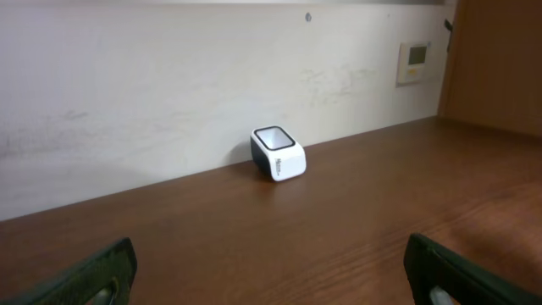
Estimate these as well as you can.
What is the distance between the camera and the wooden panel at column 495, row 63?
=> It's 84.6 cm away.
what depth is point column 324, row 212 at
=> The camera is 48.2 cm from point column 324, row 212.
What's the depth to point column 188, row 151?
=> I'd say 63.7 cm.
